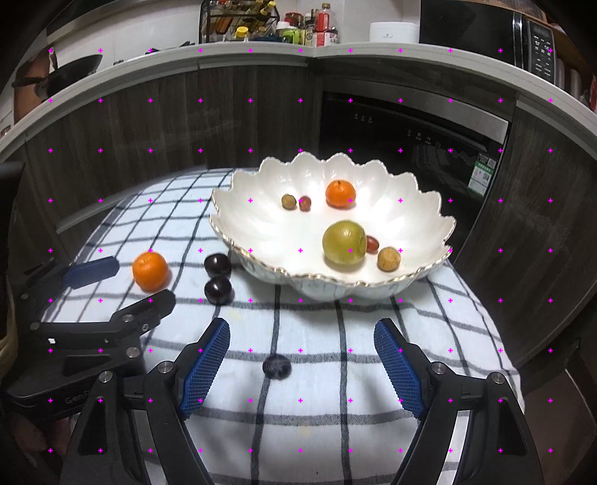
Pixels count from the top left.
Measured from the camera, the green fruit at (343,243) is 0.223 meters away.
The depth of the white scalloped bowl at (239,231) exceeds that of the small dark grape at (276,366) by 0.097 meters.
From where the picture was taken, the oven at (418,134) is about 0.433 meters away.
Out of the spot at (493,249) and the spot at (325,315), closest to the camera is the spot at (325,315).
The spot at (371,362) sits 0.172 meters from the camera.
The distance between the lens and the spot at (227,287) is 0.213 meters.
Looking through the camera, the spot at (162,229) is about 0.300 meters away.
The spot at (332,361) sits 0.175 meters from the camera.
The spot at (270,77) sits 0.552 meters from the camera.
